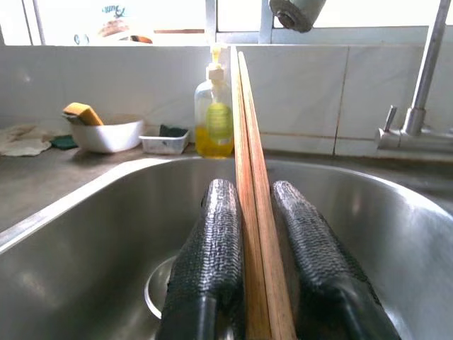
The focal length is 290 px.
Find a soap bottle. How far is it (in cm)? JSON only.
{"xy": [214, 143], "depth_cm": 50.3}
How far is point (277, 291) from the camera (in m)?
0.07
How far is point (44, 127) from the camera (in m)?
0.66
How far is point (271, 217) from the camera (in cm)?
8.4
